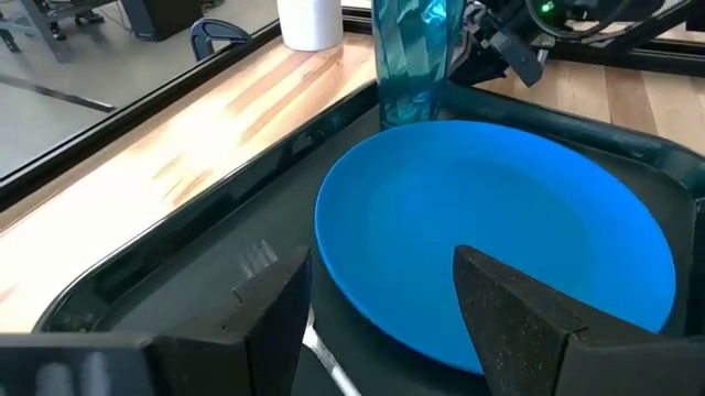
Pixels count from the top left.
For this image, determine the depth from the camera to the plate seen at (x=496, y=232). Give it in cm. The plate seen at (x=496, y=232) sits about 27.5 centimetres away.
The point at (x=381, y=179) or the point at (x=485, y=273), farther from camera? The point at (x=381, y=179) is the farther one.
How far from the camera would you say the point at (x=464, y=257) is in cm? Approximately 9.8 centimetres.
